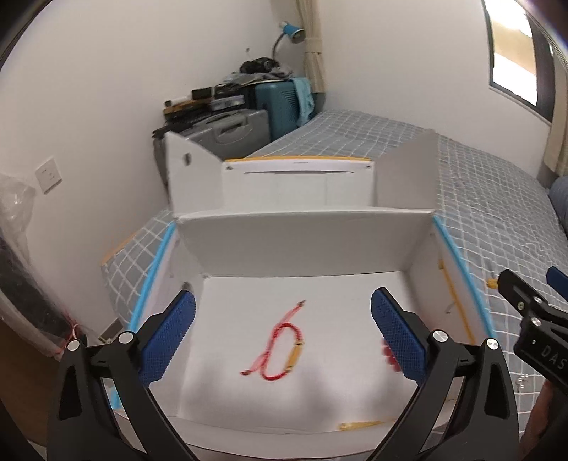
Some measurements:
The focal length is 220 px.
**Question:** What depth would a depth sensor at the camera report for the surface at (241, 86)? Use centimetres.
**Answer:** 78.3

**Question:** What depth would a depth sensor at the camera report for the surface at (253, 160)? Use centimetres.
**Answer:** 45.5

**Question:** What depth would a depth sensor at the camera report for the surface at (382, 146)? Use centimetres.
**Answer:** 80.2

